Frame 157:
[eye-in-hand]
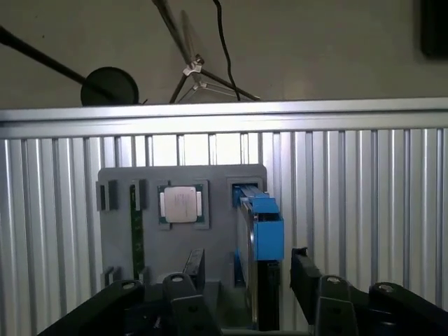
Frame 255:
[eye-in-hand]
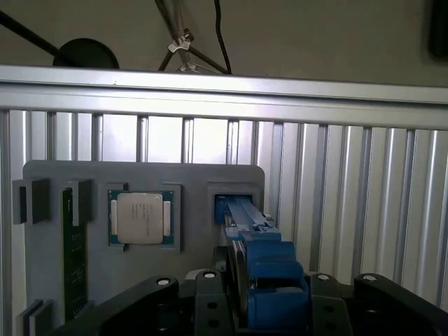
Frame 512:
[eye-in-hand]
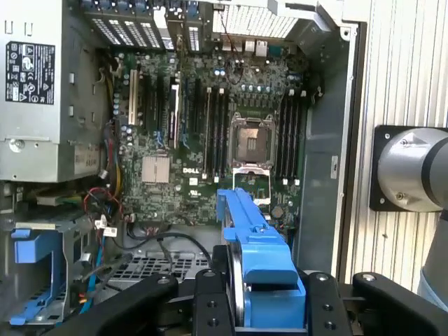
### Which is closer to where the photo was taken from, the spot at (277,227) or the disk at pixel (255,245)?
Between the disk at pixel (255,245) and the spot at (277,227), the nearer to the camera turns out to be the disk at pixel (255,245).

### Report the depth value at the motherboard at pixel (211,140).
From the lens, the motherboard at pixel (211,140) is about 468 mm away.

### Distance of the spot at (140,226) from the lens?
The z-distance from the camera to the spot at (140,226) is 482 mm.

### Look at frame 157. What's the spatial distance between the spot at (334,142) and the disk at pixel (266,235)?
The distance of the spot at (334,142) from the disk at pixel (266,235) is about 205 mm.

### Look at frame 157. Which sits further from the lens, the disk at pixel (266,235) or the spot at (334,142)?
Comparing the disk at pixel (266,235) and the spot at (334,142), the more distant object is the spot at (334,142).

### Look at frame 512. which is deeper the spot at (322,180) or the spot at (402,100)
Given the spot at (322,180) and the spot at (402,100), the farther one from the lens is the spot at (402,100).

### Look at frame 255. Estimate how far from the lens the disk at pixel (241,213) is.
Along the camera's viewing axis, the disk at pixel (241,213) is 171 mm out.

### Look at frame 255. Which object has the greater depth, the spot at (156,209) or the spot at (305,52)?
Of the spot at (156,209) and the spot at (305,52), the camera is farther from the spot at (305,52).

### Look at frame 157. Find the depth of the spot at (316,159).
From where the picture was taken, the spot at (316,159) is about 339 mm away.

